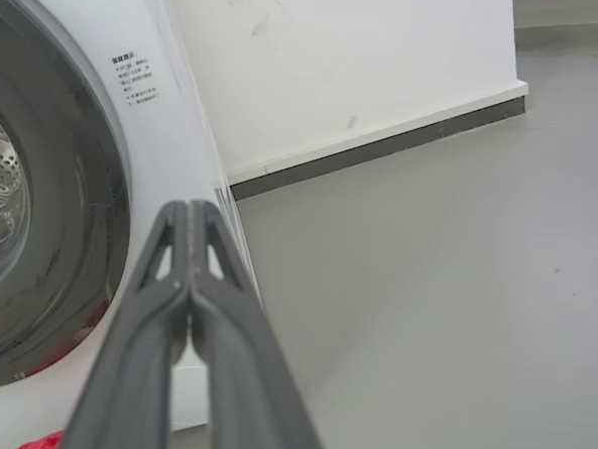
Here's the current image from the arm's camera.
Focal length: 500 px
<question>How far is the spot at pixel (454, 309) from the spot at pixel (555, 43) in inches?</question>
<answer>Estimated: 40.4 in.</answer>
<question>How far is the spot at pixel (422, 114) from the spot at pixel (552, 226) in inches?</question>
<answer>Estimated: 14.9 in.</answer>
<question>How far is the spot at pixel (3, 364) from the spot at pixel (478, 110) in inches?</question>
<answer>Estimated: 42.3 in.</answer>
<question>Is the spot at pixel (544, 183) or the spot at pixel (478, 110) the nearer one?</question>
<answer>That's the spot at pixel (544, 183).</answer>
<question>closest to cam between the spot at pixel (552, 226) and the spot at pixel (555, 43)?</question>
<answer>Going with the spot at pixel (552, 226).</answer>
